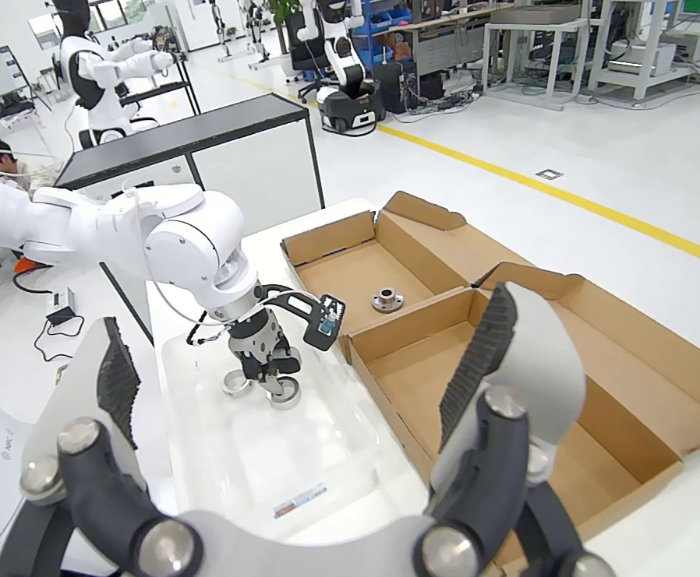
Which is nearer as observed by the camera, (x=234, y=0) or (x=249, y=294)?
(x=249, y=294)

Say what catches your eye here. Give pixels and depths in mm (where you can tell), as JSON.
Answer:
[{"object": "clear tray", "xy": [370, 438]}, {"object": "small label", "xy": [300, 503], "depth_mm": 428}]

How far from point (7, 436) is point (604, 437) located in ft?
2.175

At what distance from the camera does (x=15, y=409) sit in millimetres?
1432

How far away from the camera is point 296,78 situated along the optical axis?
4.454 meters

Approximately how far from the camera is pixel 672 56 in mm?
3395

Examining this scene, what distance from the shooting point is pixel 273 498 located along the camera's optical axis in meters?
0.427

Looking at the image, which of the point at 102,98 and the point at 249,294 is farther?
the point at 102,98

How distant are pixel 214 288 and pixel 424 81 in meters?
4.297

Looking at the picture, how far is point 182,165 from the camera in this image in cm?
97.3

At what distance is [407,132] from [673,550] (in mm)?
3648

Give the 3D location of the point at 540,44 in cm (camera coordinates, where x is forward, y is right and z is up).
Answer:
(417.1, 207.2, 267.9)

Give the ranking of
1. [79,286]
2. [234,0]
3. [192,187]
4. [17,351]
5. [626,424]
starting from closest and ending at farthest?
[192,187]
[626,424]
[17,351]
[79,286]
[234,0]

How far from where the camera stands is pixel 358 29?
4162 millimetres

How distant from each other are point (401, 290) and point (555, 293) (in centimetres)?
27.6

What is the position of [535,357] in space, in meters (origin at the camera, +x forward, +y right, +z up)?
(0.086, 0.041, -0.015)

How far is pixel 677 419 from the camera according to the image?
1.613 ft

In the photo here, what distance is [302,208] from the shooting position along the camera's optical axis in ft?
4.097
